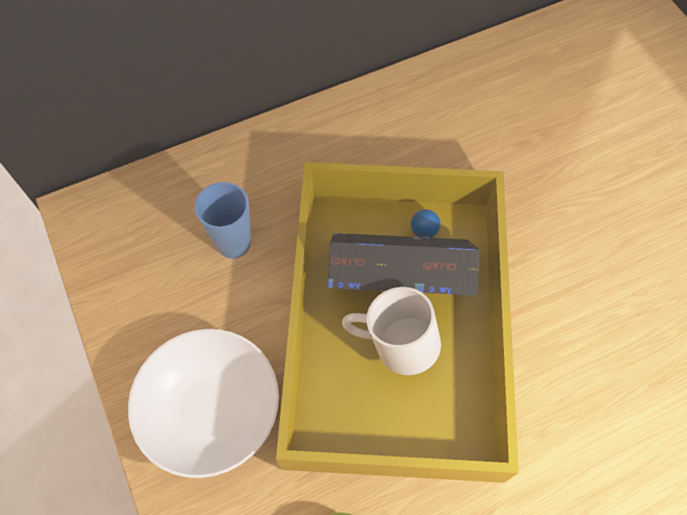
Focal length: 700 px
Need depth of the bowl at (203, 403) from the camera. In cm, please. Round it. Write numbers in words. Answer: Eighty-five centimetres.
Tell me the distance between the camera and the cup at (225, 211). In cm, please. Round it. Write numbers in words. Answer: Ninety-one centimetres.
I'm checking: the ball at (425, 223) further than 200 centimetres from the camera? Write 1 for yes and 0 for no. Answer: 0
